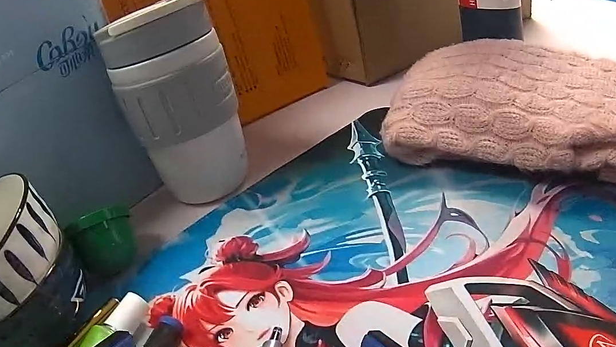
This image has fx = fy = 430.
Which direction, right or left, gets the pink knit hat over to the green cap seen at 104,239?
left
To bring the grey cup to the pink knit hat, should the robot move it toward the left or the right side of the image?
right
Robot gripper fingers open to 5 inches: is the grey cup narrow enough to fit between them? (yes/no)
yes
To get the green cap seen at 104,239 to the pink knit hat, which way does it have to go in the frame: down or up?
up
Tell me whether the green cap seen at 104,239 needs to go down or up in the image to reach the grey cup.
up
